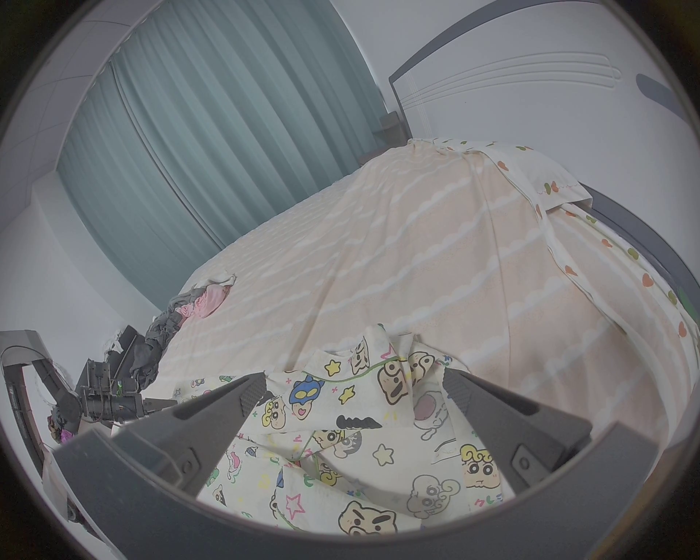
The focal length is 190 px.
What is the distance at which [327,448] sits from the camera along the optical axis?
16.8 centimetres

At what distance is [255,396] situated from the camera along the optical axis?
0.076 m

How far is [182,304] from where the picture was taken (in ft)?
2.152

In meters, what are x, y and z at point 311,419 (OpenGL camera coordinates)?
(-0.041, -0.151, -0.175)

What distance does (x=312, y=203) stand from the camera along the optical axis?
0.945 meters

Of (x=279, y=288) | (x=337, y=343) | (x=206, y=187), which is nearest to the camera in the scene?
(x=337, y=343)

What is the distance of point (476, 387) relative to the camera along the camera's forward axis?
63mm

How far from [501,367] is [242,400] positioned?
21.3 cm

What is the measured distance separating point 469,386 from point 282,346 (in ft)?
1.002

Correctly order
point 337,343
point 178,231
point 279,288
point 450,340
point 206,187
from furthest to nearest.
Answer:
point 178,231 → point 206,187 → point 279,288 → point 337,343 → point 450,340

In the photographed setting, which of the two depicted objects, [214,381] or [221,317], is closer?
[214,381]

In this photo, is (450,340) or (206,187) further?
(206,187)

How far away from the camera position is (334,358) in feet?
0.789

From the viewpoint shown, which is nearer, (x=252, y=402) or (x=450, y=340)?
(x=252, y=402)

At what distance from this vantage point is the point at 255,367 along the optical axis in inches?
11.86

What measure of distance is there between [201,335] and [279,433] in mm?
493

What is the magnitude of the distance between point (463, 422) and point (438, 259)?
0.202 metres

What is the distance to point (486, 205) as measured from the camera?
0.232m

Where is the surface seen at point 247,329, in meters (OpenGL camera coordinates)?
(-0.233, -0.113, -0.394)

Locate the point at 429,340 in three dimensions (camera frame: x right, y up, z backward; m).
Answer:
(0.093, -0.070, -0.205)

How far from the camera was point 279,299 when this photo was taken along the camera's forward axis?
420 millimetres

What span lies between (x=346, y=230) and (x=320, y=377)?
0.366 m

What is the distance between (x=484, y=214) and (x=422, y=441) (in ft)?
0.964
